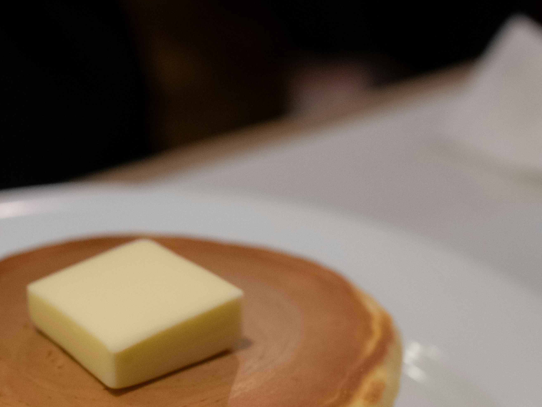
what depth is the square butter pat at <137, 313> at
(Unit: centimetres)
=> Around 30.7 centimetres.
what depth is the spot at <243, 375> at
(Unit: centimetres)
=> Around 30.6 centimetres.
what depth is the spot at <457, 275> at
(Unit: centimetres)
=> Around 39.1 centimetres.
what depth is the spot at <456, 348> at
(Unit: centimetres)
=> Around 36.9 centimetres.
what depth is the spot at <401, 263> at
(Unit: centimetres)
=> Around 40.3 centimetres.
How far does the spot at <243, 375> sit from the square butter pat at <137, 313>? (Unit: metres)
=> Around 0.029 metres.
